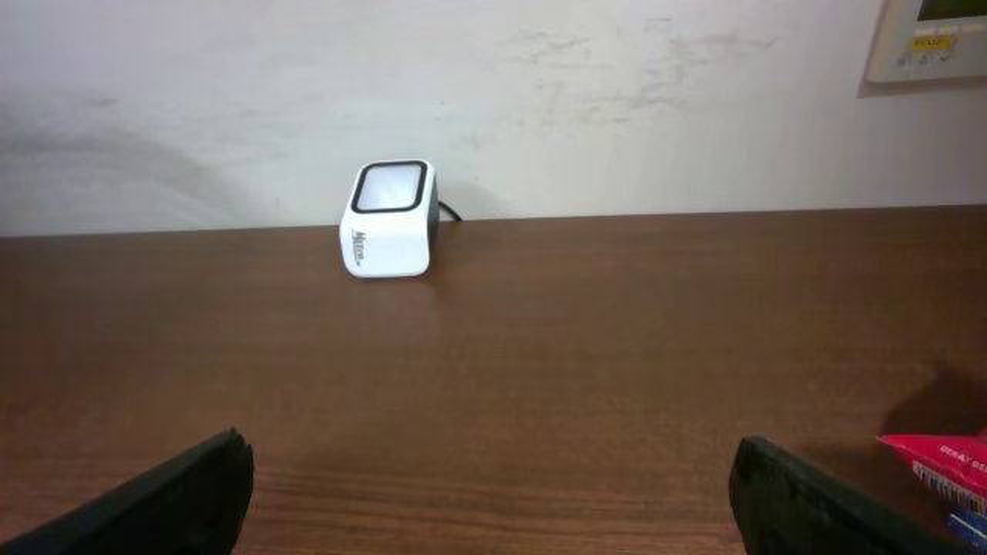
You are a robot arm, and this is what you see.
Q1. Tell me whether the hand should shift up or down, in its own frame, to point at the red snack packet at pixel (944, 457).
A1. down

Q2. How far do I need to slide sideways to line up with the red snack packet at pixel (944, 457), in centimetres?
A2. 20.6 to the right

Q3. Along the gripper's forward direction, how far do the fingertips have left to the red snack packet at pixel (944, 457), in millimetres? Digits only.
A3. 100

